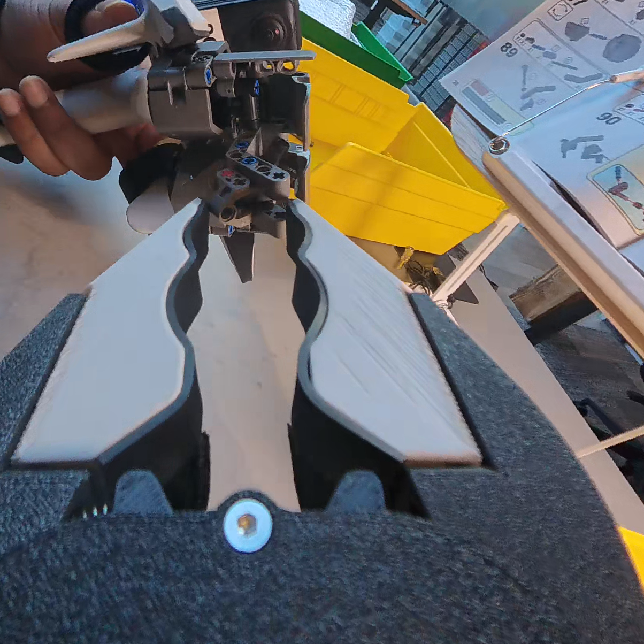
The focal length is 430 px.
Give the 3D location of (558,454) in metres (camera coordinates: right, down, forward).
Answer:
(0.033, 0.018, 0.075)

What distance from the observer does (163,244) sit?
0.336ft

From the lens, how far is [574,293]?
2.464 meters

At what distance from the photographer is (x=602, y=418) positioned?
85.98 inches

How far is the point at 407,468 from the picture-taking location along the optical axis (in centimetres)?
7.0

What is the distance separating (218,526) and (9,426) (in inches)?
1.47

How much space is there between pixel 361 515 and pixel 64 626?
34 mm

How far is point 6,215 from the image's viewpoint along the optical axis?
21.3cm

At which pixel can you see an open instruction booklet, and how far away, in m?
[639,122], 0.263 m

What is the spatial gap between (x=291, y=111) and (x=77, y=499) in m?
0.139

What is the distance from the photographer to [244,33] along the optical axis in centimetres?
23.9

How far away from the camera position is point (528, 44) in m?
0.310

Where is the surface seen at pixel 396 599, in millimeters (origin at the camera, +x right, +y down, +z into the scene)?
(7, 28, 54)

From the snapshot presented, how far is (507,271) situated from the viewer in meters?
2.995

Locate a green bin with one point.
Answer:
(339, 44)
